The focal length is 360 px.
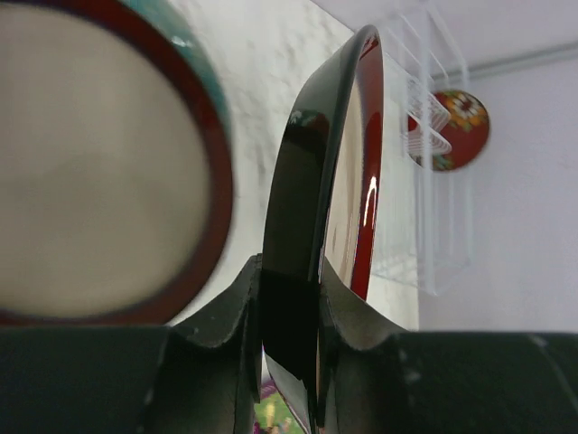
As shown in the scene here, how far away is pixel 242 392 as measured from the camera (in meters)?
0.083

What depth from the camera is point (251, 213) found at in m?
0.352

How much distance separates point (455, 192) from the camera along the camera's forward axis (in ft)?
2.637

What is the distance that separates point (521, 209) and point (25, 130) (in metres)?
0.824

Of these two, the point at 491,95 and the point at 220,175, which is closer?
the point at 220,175

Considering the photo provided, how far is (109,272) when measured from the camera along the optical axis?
0.743 ft

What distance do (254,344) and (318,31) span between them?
45.5 cm

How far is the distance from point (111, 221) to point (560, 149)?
79.7 cm

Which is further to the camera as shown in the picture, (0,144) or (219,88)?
(219,88)

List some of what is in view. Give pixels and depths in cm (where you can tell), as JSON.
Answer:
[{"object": "coral-red plate", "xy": [90, 163], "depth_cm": 22.6}, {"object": "see-through dish rack", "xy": [424, 226]}]

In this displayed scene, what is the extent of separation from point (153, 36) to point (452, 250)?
2.517 ft

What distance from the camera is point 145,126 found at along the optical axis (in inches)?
9.82

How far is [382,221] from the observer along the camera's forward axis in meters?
0.633

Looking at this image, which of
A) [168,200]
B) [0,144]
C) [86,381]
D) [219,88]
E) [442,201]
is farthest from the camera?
[442,201]

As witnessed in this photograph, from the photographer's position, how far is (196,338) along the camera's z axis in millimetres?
66

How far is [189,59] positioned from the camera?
0.890 ft

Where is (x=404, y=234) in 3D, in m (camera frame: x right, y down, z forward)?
(0.226, 0.033, 0.728)

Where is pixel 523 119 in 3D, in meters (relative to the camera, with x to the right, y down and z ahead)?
(0.467, -0.201, 0.714)
